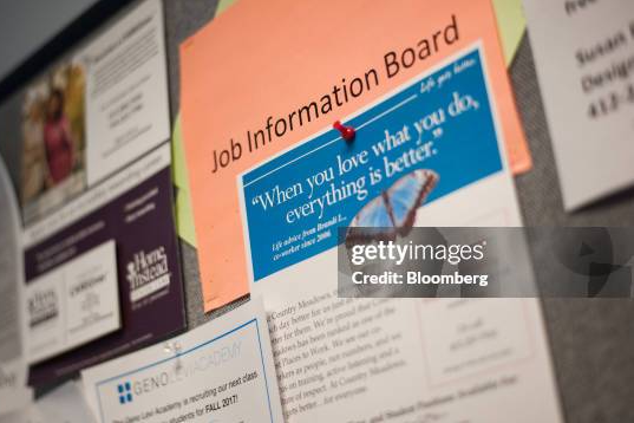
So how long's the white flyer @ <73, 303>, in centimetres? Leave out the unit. 12.2
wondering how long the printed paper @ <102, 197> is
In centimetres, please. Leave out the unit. 28.9
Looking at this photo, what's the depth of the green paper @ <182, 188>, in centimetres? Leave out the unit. 81.2
